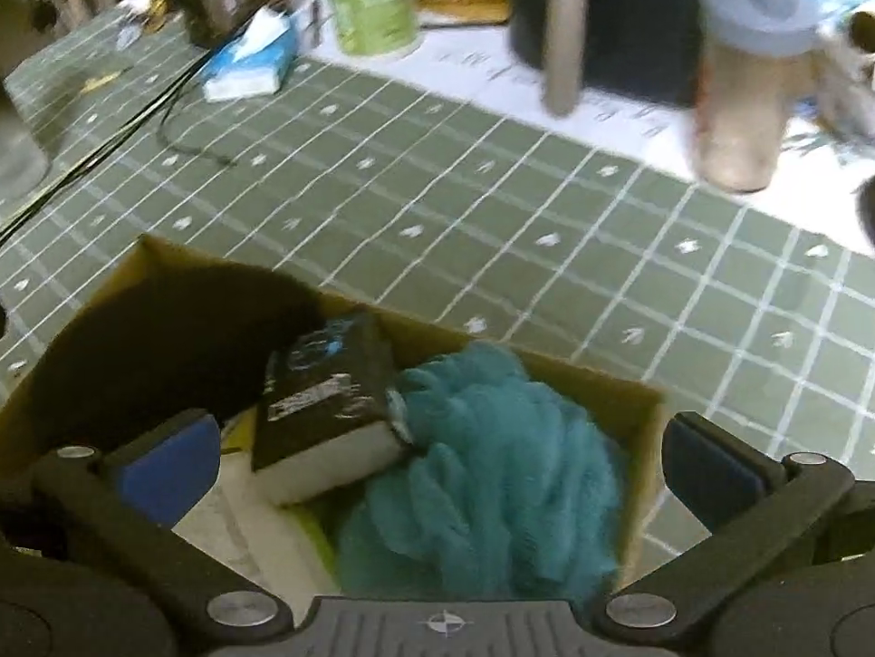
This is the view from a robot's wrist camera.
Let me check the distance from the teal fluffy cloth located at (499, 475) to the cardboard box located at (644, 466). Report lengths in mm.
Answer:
Just about 60 mm.
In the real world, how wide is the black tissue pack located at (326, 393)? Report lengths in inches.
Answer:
The black tissue pack located at (326, 393): about 2.0 in.
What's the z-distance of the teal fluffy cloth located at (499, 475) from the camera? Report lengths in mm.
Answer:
I'd estimate 175 mm.
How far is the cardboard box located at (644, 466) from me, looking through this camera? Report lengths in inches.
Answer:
8.1 in from the camera.
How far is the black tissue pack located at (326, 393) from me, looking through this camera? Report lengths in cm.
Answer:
Looks like 21.2 cm.
